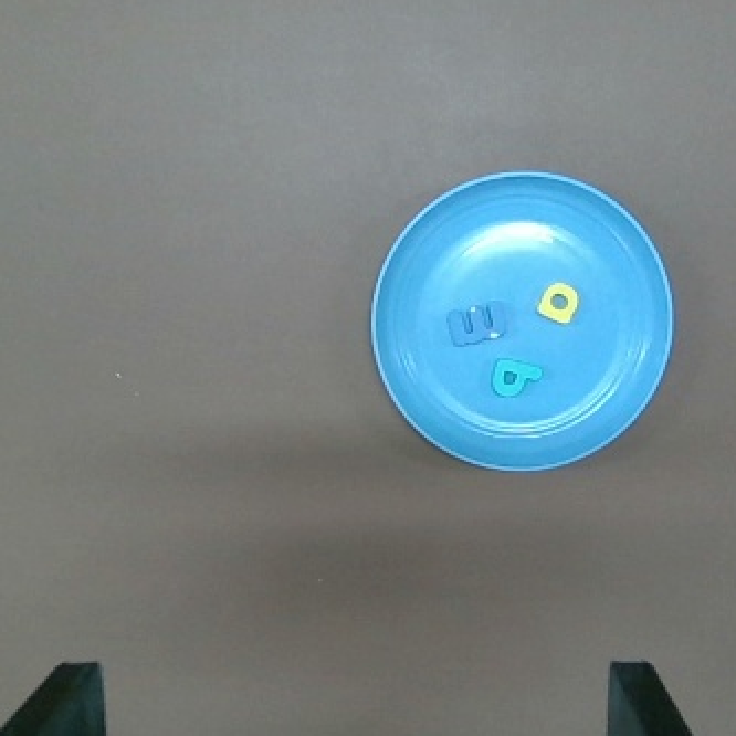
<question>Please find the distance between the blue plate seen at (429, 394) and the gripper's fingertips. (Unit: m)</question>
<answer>Around 0.419 m.</answer>
